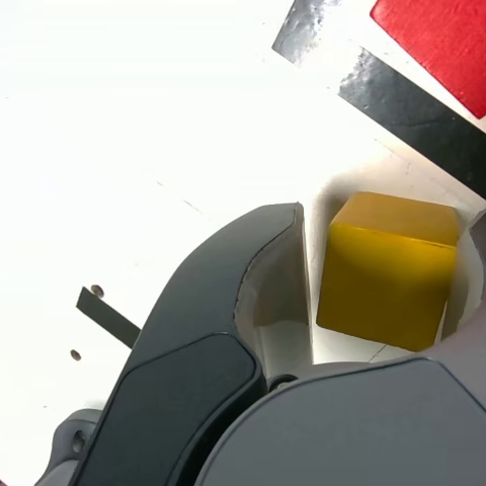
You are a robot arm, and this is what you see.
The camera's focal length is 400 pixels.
**Question:** Pulled directly away from the camera, would the narrow black strip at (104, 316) lead the way ahead of the matte yellow cube at (390, 245)?
**Answer:** Yes.

**Question:** Someone ordered these by distance from the lens, farthest first: the matte yellow cube at (390, 245), then the narrow black strip. Is that wrong or correct?
**Answer:** Wrong.

**Question:** Which way would a fan aimed from the matte yellow cube at (390, 245) at the narrow black strip push the air, left or right as seen by the camera?
**Answer:** Left.

**Question:** Which side edge of the image, left or right, would the narrow black strip reach first if pushed sideways along the shortest route out?
**Answer:** Left.

